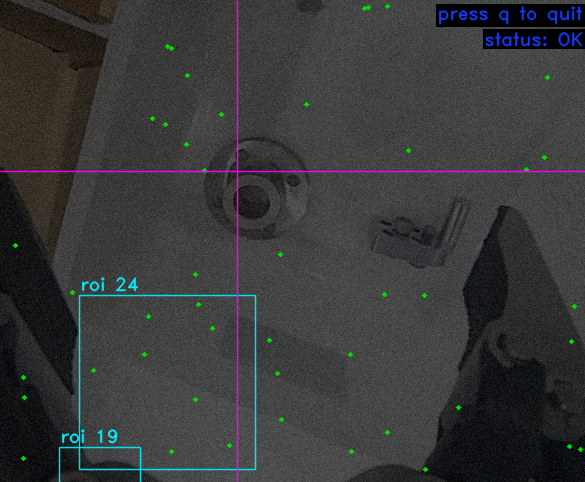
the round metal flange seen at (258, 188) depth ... 26.1 cm
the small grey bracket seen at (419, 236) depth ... 27.5 cm
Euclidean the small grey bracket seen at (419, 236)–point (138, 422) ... 24.5 cm
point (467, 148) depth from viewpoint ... 25.4 cm
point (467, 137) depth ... 25.1 cm
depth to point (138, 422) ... 36.6 cm
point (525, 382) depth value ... 8.7 cm
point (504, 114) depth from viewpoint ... 24.5 cm
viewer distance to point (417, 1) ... 22.3 cm
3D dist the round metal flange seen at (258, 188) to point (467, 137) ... 10.7 cm
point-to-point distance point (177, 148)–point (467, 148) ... 14.8 cm
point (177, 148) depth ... 25.6 cm
